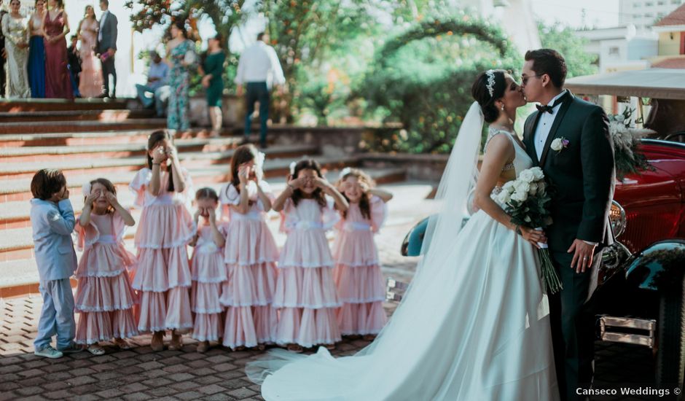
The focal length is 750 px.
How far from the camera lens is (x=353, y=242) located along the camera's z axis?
6.33 metres

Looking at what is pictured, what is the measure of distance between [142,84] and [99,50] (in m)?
6.42

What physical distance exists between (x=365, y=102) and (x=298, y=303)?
12.3 m

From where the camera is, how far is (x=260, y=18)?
1639cm

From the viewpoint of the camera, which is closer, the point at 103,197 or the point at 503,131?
the point at 503,131

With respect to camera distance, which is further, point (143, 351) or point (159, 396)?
point (143, 351)

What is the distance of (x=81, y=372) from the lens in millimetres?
5164

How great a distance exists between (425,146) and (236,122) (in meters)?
3.77

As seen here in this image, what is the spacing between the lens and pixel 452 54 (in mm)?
15156

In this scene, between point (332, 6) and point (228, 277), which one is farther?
point (332, 6)

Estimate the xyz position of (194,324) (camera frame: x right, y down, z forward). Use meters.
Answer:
(-1.15, 0.97, 5.86)

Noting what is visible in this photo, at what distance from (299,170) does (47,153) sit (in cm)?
515

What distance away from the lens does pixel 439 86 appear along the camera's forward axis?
1463cm

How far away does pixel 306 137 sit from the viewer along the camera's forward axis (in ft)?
47.8

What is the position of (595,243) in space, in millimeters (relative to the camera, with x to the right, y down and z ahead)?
(1293, 221, 3848)

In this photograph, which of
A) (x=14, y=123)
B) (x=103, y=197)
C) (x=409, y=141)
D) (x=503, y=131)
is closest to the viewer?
(x=503, y=131)

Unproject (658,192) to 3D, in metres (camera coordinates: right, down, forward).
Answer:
(2.10, -0.06, 5.01)

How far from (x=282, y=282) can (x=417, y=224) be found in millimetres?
1232

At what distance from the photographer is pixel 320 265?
5.91m

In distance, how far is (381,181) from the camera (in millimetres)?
13367

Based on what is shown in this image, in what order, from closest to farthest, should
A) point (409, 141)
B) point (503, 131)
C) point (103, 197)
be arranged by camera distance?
1. point (503, 131)
2. point (103, 197)
3. point (409, 141)

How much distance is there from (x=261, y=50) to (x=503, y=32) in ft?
14.8

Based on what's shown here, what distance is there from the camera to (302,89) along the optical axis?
56.6 ft
